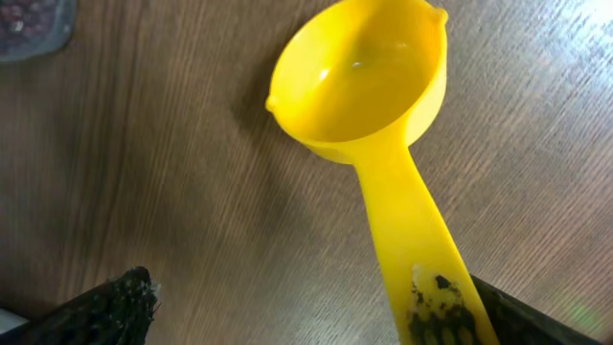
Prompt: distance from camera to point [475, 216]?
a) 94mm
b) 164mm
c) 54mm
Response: b

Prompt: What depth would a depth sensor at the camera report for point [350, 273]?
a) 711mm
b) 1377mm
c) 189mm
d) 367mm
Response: c

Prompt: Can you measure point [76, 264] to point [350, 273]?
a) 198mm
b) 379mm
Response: a

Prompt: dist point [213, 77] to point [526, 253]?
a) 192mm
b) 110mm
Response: a

